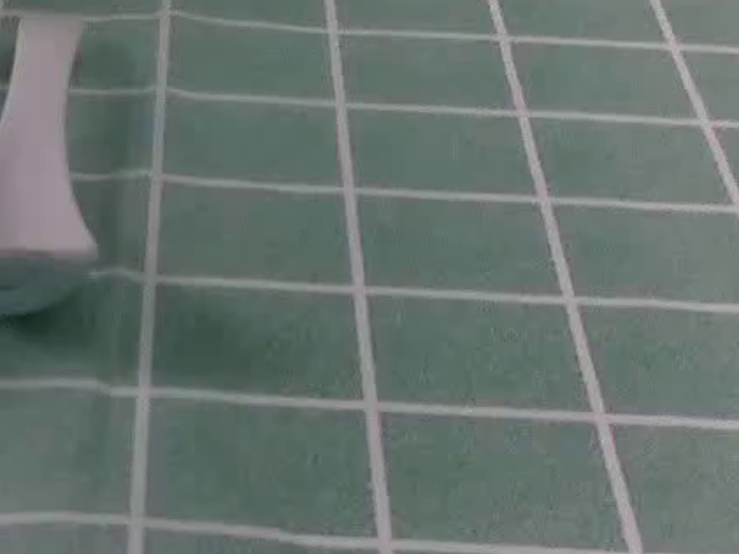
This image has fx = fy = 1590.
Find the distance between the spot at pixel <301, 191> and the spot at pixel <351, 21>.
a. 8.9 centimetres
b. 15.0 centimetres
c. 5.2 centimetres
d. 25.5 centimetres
a.
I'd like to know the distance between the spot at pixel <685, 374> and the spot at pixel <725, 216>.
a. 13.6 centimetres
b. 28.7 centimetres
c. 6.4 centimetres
c.
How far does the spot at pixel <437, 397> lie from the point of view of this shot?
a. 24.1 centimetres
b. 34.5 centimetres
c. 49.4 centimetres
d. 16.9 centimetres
b.
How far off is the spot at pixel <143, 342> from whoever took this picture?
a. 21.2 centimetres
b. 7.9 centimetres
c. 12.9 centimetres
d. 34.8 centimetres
d.
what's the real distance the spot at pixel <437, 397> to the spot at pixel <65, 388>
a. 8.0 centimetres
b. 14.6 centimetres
a.
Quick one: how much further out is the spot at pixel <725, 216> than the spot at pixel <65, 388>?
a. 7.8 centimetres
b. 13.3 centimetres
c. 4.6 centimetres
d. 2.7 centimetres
a.
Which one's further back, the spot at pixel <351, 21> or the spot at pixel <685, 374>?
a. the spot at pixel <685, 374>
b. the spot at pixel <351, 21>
b.
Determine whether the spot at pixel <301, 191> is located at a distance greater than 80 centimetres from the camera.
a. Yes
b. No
b.
